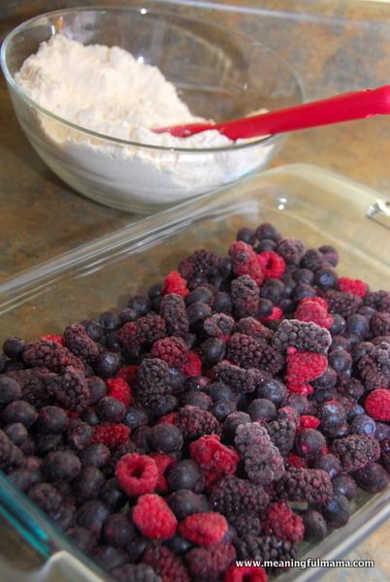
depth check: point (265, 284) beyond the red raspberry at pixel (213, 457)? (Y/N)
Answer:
Y
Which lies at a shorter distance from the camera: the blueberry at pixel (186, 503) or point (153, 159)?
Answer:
the blueberry at pixel (186, 503)
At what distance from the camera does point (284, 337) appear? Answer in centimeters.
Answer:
46.1 cm
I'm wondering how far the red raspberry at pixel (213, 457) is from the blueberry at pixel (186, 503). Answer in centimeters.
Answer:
2.4 cm
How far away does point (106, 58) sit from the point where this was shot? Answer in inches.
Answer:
23.2 in
